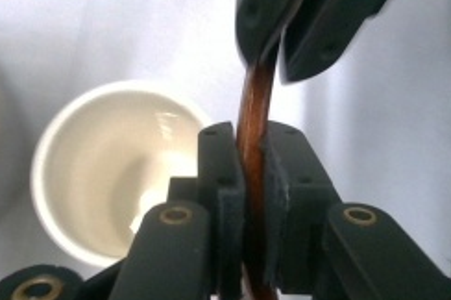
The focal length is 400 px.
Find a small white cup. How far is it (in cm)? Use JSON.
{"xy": [113, 167], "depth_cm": 17.3}
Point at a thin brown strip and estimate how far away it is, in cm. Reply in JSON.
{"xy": [252, 112], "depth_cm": 8.5}
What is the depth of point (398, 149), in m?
0.20
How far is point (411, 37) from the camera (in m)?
0.21
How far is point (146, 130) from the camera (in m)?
0.16
